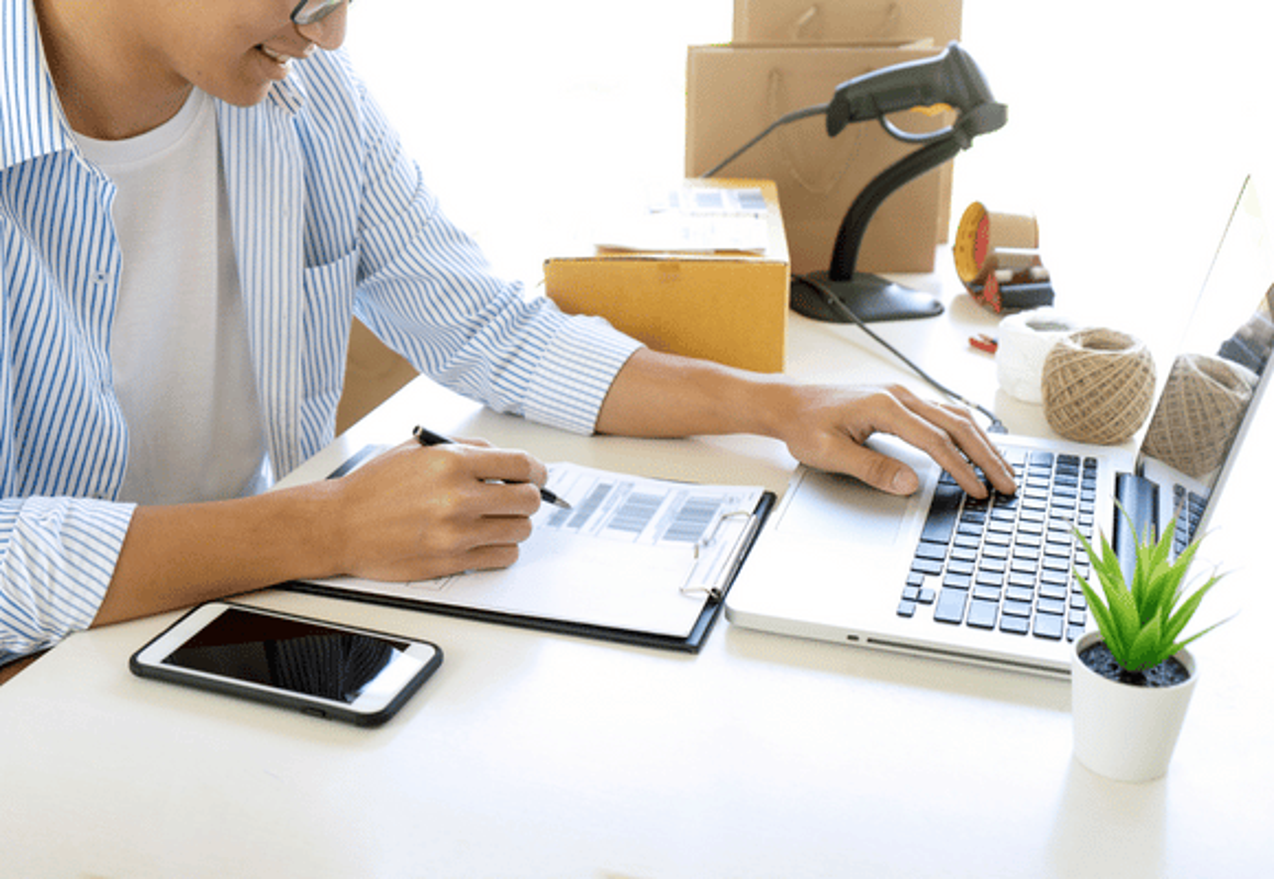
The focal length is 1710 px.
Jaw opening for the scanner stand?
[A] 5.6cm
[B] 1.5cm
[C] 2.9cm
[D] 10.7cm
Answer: D
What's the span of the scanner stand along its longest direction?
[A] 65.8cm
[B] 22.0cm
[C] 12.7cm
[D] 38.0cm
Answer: B
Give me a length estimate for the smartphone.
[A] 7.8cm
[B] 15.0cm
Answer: B
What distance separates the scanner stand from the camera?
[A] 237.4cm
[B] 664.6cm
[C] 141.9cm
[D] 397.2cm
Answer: C
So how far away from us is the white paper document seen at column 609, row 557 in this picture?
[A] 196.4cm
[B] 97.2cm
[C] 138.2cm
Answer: B
